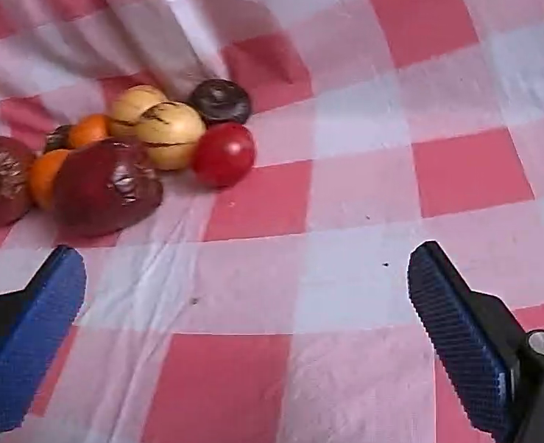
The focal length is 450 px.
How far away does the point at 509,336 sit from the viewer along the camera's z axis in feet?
0.25

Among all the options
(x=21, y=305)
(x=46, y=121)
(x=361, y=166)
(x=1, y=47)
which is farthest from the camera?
(x=46, y=121)

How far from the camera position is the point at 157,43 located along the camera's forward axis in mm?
285

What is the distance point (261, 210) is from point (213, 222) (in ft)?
0.09

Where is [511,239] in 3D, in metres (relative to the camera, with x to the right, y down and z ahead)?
(0.105, 0.012, 0.180)

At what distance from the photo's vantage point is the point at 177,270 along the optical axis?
0.23m

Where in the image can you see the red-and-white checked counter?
[503, 98]

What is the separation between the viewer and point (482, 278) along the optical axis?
0.569 ft

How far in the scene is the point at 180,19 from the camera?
267mm

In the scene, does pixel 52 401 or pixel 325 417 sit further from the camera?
pixel 52 401

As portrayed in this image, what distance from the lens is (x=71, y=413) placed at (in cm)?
18.5

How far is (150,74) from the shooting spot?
0.31 metres

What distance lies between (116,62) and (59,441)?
10.20 inches

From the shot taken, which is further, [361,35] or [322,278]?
[361,35]

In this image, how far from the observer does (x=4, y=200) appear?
281mm

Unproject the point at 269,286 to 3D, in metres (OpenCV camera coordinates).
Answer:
(-0.001, 0.030, 0.207)

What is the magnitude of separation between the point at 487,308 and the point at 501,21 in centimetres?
21.1

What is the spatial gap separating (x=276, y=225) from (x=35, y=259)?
0.16m

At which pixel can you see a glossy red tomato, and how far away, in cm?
(221, 154), 24.6 cm
